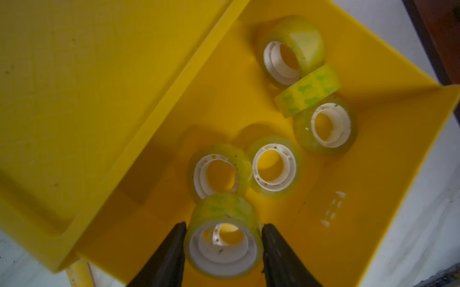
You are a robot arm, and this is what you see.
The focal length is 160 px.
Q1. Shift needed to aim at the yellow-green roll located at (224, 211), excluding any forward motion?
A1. Left 0.1 cm, up 2.1 cm

